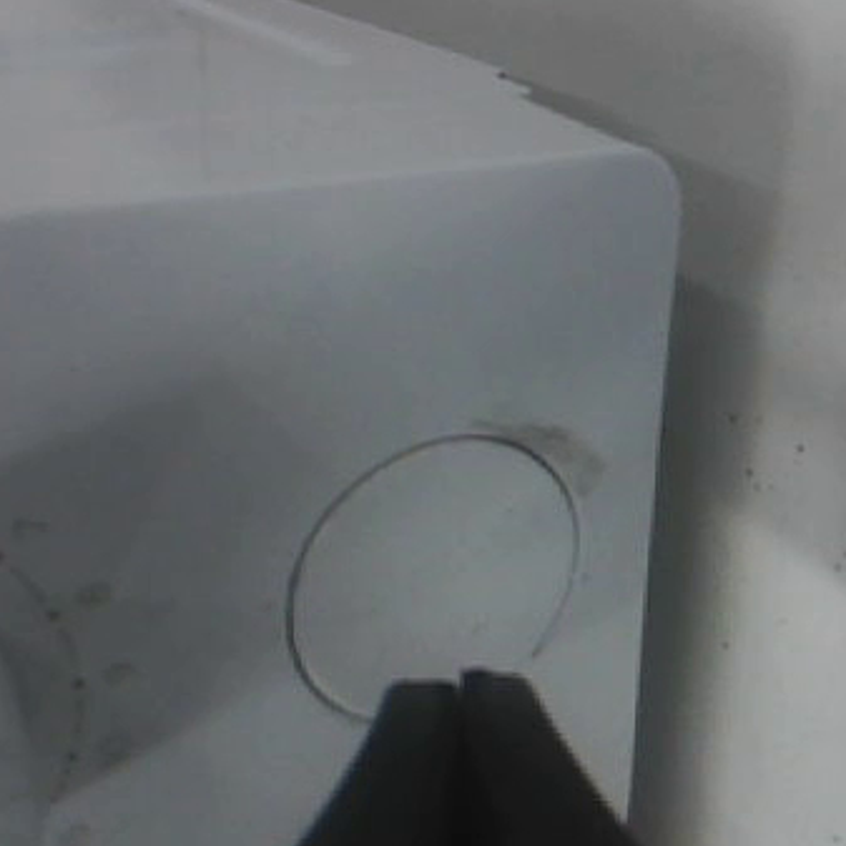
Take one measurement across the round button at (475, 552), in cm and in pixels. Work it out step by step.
Actual size ≈ 3.5 cm
Endpoints: (287, 614), (578, 519)
Apparent size = √((578 − 287)² + (614 − 519)²) = 306 px
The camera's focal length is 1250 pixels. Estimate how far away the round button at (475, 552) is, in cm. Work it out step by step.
Depth = focal length × actual size ÷ apparent size = 1250 × 3.5 ÷ 306 = 14.3 cm
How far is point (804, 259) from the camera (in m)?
0.141
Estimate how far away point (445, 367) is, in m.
0.130
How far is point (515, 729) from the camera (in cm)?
10.3
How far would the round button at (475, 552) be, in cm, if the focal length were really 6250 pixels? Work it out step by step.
Depth = focal length × actual size ÷ apparent size = 6250 × 3.5 ÷ 306 = 71.5 cm
